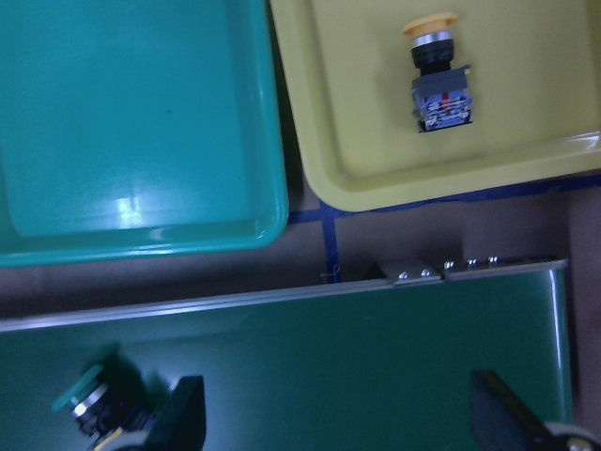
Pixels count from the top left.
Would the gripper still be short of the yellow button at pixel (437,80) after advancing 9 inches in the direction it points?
No.
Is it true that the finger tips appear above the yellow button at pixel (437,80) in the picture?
No.
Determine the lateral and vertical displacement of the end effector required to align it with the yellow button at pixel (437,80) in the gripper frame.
Go 8 centimeters right and 14 centimeters up.
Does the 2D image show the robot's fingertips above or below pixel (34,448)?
In the 2D image, the robot's fingertips are above pixel (34,448).
